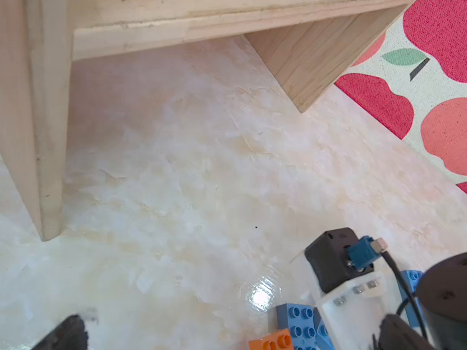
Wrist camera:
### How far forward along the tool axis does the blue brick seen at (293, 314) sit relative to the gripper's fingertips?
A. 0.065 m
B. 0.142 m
B. 0.142 m

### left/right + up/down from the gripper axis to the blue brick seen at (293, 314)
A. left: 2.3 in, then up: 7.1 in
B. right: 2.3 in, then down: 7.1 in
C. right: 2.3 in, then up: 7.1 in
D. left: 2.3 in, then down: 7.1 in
B. right: 2.3 in, then down: 7.1 in

